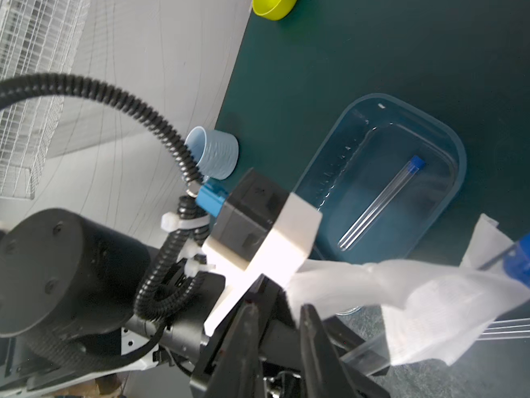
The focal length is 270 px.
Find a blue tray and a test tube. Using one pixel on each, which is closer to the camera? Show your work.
Blue tray: pixel (381, 131), depth ≈ 39.2 cm
Test tube: pixel (414, 165), depth ≈ 34.7 cm
Compare the depths: 34.7 < 39.2
Closer to the camera: test tube
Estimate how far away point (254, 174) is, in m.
0.14
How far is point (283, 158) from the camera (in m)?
0.51
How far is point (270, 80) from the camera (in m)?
0.59
